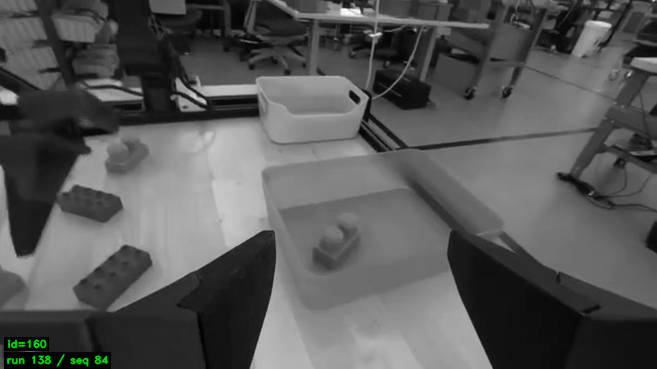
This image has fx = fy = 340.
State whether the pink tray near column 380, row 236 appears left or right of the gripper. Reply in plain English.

Easy: right.

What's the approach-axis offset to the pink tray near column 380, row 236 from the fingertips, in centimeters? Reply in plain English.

Looks like 28.2 cm.

